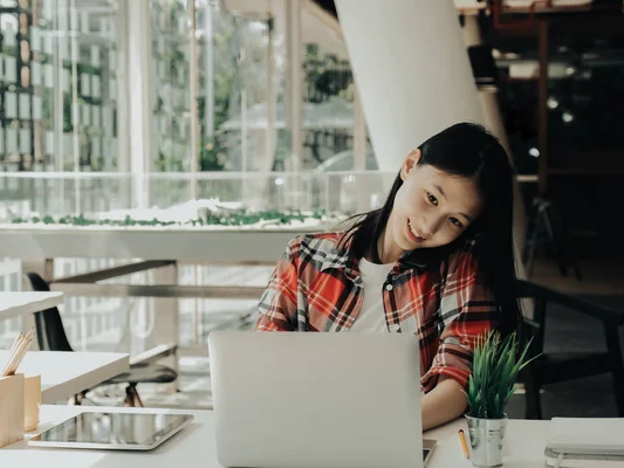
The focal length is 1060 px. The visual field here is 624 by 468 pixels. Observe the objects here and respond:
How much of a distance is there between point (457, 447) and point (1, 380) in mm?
831

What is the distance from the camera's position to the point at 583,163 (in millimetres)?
11358

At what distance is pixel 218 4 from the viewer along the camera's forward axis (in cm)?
695

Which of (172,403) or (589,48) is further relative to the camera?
(589,48)

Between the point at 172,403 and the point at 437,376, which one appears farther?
the point at 172,403

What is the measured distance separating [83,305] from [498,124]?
4.84 metres

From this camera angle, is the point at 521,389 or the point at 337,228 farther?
the point at 521,389

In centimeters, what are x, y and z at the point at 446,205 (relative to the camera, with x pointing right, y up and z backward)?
(29, 6, -229)

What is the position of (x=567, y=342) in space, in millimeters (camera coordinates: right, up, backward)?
(1746, -741, -7261)

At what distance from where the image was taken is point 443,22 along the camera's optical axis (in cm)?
513

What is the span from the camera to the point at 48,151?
6513 millimetres

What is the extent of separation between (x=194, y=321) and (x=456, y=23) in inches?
100

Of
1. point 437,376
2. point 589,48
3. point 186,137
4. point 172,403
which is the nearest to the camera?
point 437,376

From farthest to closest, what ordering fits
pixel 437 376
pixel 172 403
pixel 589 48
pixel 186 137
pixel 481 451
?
pixel 589 48 > pixel 186 137 > pixel 172 403 > pixel 437 376 > pixel 481 451

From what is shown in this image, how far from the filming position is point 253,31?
278 inches

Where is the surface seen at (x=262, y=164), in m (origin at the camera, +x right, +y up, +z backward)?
(-0.33, 0.47, -7.23)

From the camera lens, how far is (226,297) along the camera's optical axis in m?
5.83

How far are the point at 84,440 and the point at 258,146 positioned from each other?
5.42 meters

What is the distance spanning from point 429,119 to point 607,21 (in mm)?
6765

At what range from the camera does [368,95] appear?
5.29m

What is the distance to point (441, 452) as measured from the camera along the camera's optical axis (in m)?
1.86

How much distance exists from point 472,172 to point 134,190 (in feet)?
15.3

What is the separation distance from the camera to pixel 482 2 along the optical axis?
34.4 ft
